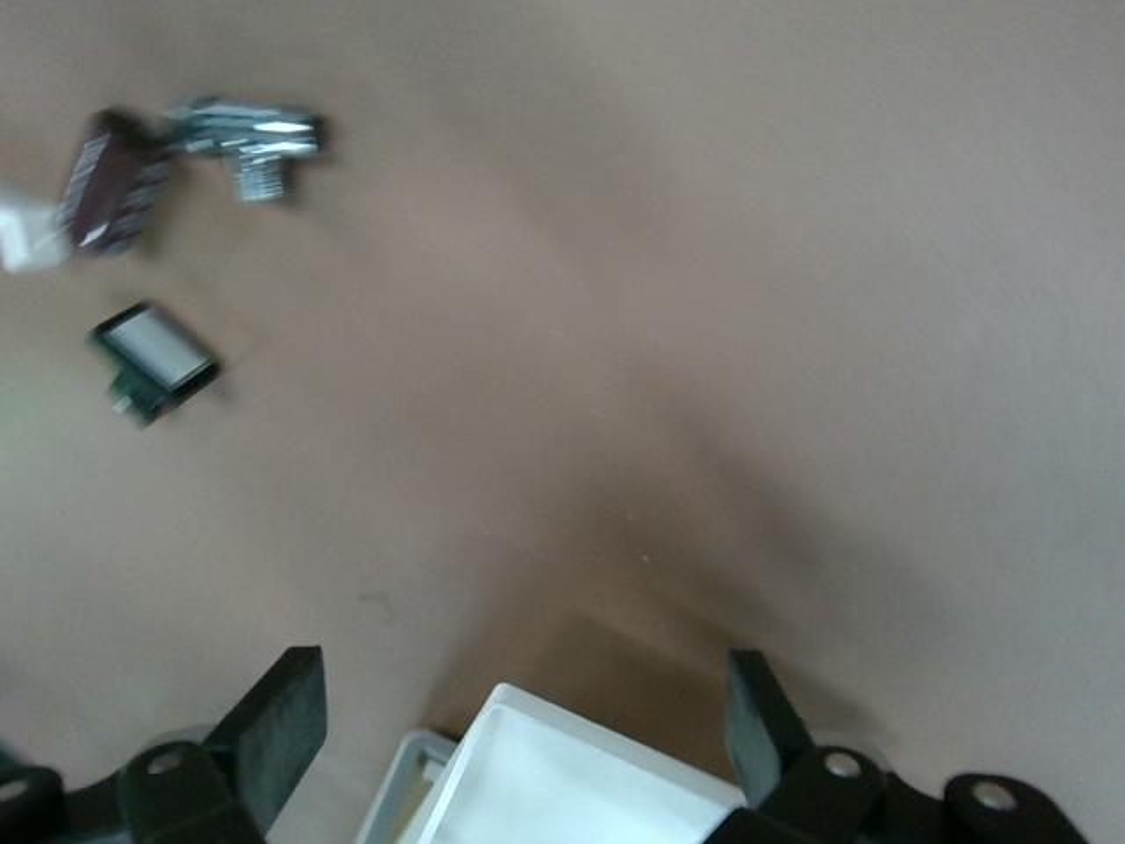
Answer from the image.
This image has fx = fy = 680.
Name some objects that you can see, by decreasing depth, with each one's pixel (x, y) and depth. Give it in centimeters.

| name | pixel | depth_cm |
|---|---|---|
| white plastic object | [420, 758] | 44.7 |
| white plastic object | [32, 240] | 32.1 |
| white plastic object | [528, 769] | 30.4 |
| dark brown packaged bar | [120, 169] | 28.5 |
| metal pipe tee fitting | [259, 145] | 27.1 |

